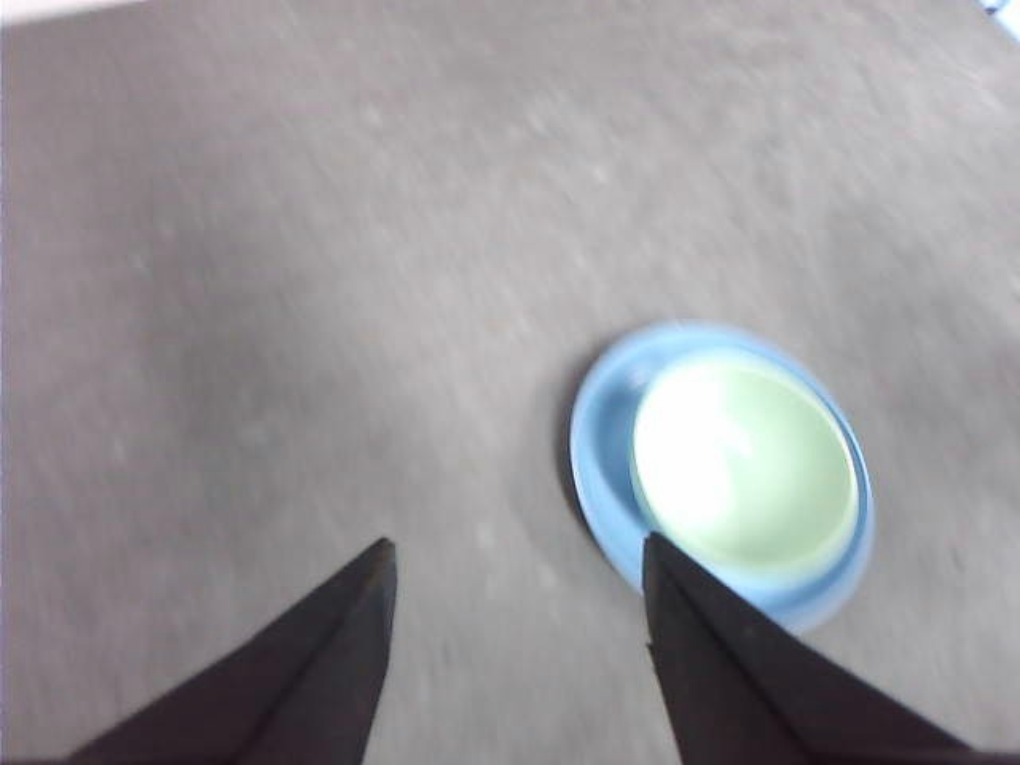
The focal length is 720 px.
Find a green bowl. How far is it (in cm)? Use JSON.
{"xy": [741, 462], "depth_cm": 47.8}
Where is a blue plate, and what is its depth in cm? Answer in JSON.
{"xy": [614, 386], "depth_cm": 47.1}
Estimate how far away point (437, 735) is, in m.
0.371
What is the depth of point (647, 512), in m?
0.422
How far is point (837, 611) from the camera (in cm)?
45.3
